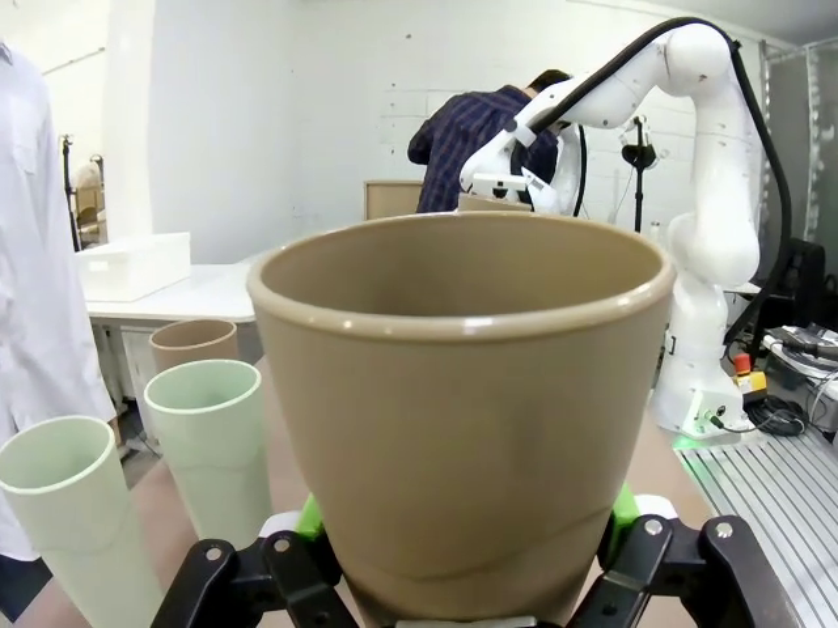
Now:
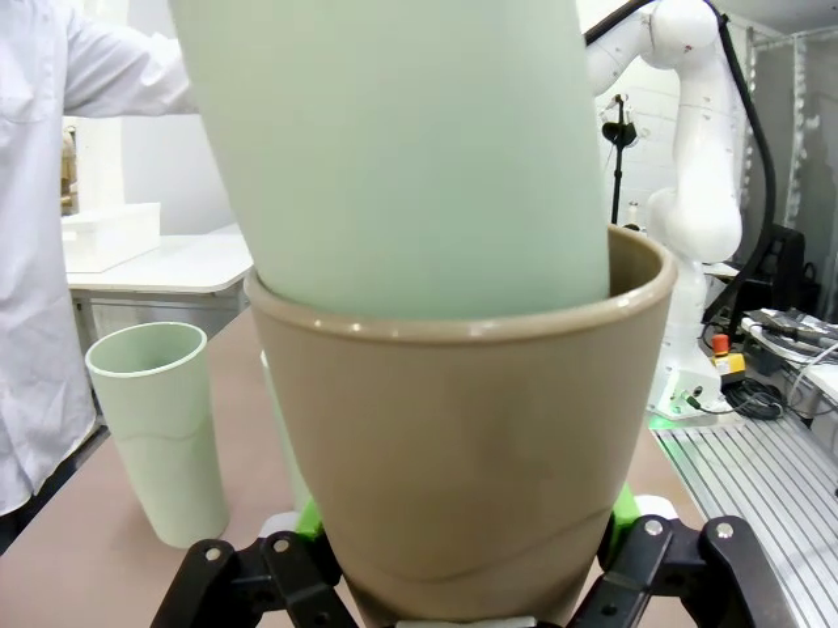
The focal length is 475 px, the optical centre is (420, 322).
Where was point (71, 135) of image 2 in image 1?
[97, 163]
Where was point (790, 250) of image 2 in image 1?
[810, 264]
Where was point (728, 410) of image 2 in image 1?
[751, 428]
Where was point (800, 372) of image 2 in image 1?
[821, 387]
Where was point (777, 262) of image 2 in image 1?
[798, 276]
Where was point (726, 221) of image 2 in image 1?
[744, 244]
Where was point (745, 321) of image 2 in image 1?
[767, 338]
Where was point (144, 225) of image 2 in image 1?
[174, 255]
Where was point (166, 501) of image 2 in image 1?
[220, 527]
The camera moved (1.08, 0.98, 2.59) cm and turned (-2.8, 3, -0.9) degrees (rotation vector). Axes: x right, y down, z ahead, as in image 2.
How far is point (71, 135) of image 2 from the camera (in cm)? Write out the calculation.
In image 1: (97, 163)
Lens distortion: too large to triangulate
Depth ≈ 202.6 cm
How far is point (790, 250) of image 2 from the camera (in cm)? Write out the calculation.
In image 1: (810, 264)
Lens distortion: too large to triangulate
Depth ≈ 232.5 cm
